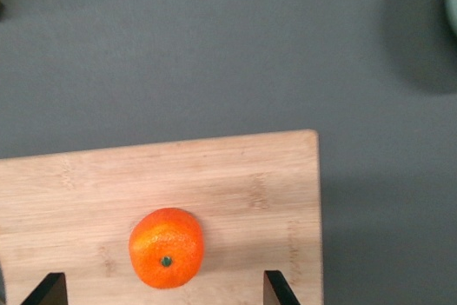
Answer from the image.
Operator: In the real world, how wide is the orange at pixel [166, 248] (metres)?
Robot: 0.065 metres
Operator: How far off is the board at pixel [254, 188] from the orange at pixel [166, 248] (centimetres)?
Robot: 10.2 centimetres
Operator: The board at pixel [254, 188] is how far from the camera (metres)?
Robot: 0.320 metres
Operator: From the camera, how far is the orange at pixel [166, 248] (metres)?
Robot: 0.279 metres
